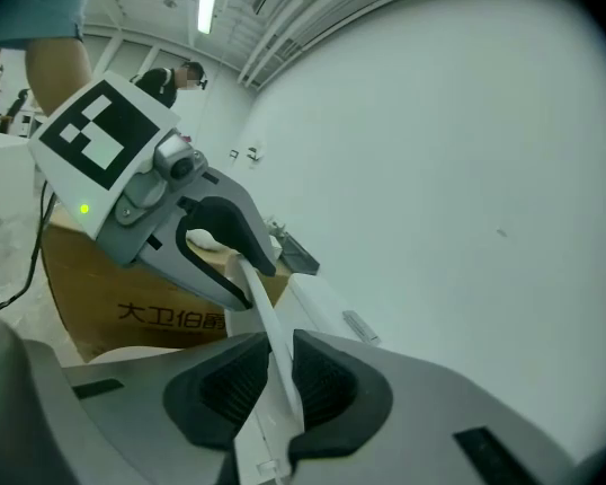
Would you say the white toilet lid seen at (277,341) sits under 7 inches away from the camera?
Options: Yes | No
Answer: Yes
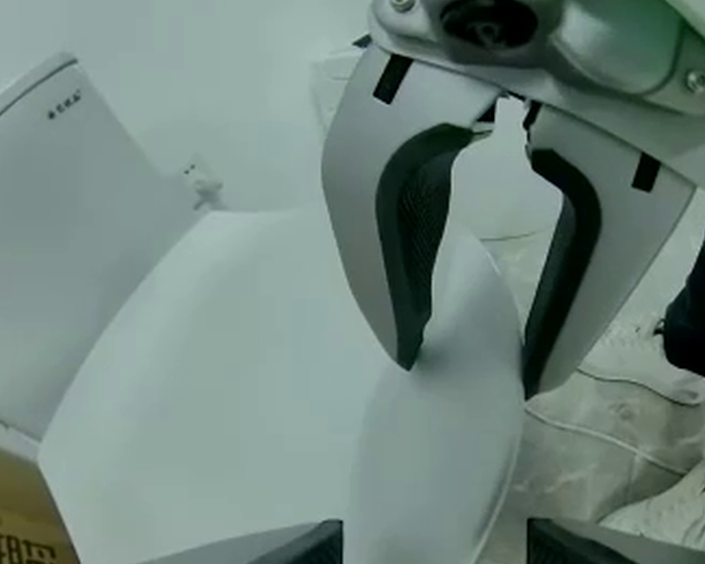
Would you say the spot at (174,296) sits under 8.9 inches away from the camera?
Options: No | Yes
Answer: No
